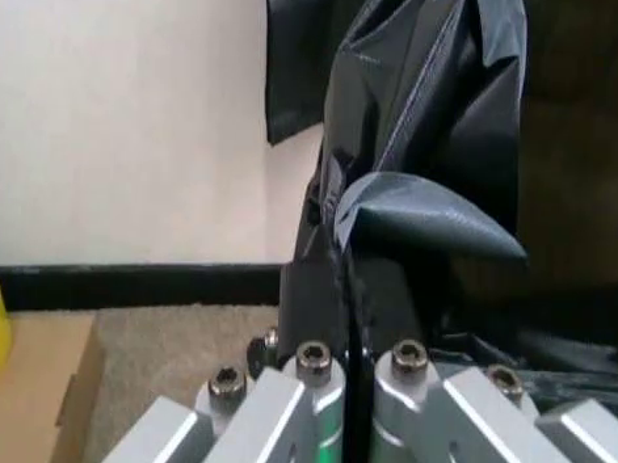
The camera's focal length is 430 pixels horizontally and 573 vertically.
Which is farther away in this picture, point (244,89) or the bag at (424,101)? Point (244,89)
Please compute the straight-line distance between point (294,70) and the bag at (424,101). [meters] About 0.345 m
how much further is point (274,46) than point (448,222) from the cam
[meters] About 0.300 m
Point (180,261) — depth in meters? About 0.577 m
